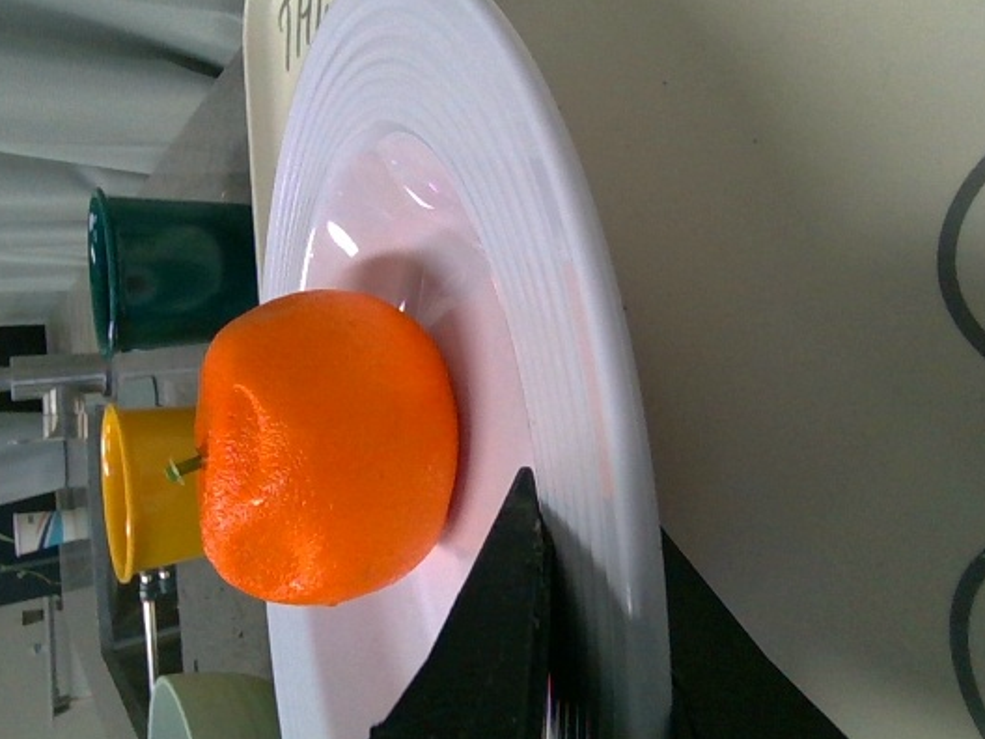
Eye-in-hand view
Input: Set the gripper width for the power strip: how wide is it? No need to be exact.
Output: power strip not found
Input: Point to the plate.
Output: <577, 331>
Input: For a two-finger grasp, how wide is the orange? No need to be exact.
Output: 6 cm
